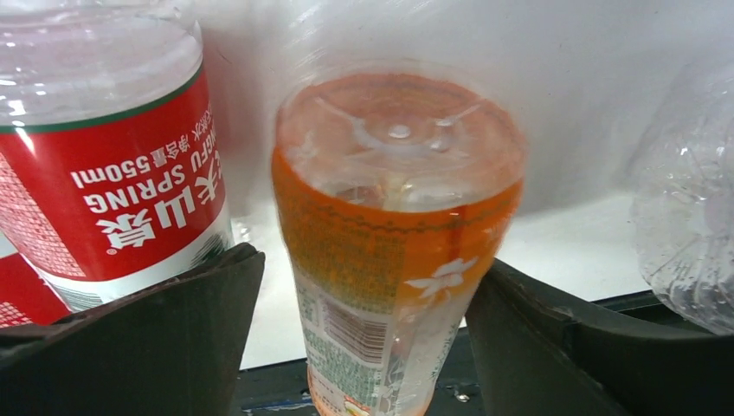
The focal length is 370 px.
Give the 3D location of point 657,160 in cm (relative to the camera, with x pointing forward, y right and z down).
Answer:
(12.7, 10.1, -1.6)

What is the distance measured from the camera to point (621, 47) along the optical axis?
10.4 centimetres

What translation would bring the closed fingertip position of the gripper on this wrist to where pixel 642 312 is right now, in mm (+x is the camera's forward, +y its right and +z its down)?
(34, 141, 34)

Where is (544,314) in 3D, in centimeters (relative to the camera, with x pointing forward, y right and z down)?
(8.1, 3.9, 2.4)

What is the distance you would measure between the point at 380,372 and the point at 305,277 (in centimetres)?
4.6

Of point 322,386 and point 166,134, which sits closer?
point 166,134

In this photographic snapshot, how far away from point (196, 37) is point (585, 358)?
0.12 meters

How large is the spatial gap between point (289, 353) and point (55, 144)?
229 millimetres

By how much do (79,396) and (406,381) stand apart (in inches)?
4.08

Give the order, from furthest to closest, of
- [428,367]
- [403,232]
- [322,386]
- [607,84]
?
[322,386] > [428,367] > [607,84] > [403,232]

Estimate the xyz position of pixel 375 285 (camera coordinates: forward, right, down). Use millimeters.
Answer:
(92, 3, 20)

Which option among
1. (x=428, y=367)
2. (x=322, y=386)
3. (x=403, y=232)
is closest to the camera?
(x=403, y=232)

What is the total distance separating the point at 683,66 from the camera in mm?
106

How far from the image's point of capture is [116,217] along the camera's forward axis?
0.313 feet

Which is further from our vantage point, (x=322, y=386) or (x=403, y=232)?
(x=322, y=386)

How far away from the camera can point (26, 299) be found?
0.475 feet

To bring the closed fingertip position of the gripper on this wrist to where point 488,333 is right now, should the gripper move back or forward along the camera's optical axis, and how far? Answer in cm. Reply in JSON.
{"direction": "back", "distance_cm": 3.4}

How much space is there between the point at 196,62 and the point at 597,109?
12.0cm

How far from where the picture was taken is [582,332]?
67 mm

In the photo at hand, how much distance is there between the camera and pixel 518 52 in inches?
4.29

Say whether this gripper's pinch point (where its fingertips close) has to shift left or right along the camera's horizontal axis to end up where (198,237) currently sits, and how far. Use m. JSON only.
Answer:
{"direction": "left", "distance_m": 0.051}

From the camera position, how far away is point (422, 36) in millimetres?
110

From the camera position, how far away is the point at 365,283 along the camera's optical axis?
3.63 inches

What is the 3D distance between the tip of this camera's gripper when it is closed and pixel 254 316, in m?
0.13

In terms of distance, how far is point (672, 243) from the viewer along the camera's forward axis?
0.15m

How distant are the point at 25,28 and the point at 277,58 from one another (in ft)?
0.21

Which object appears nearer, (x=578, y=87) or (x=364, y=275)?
(x=364, y=275)
